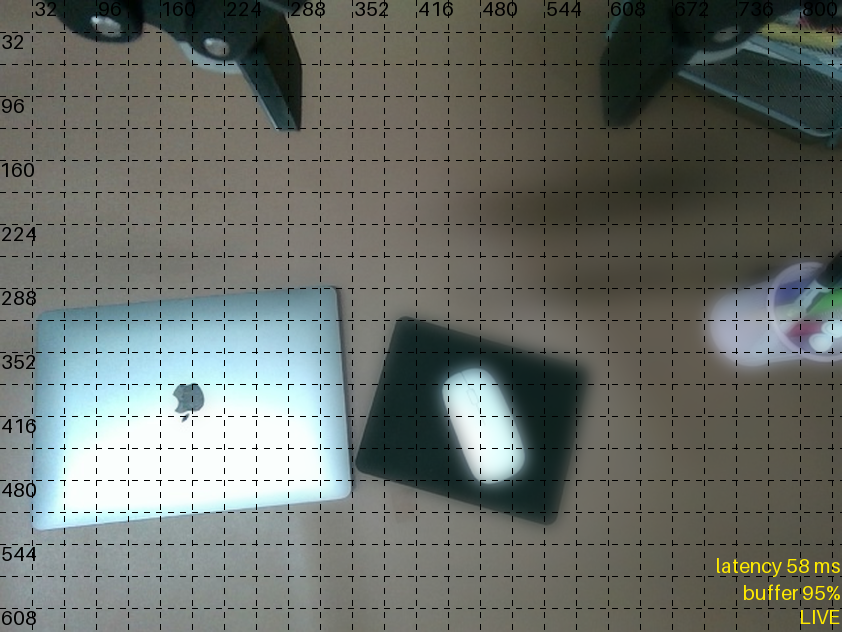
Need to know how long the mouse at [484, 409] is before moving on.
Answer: Approx. 11.1 centimetres
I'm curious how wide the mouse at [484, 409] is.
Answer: Approx. 5.6 centimetres
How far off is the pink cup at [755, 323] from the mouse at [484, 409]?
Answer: Approx. 26.6 centimetres
